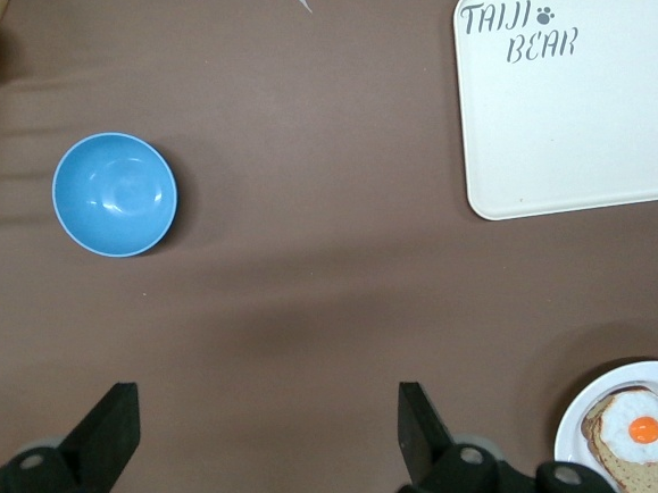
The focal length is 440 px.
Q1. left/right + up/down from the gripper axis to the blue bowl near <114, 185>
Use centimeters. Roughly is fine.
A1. left 20 cm, up 8 cm

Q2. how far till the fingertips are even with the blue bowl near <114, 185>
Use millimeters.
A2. 355 mm

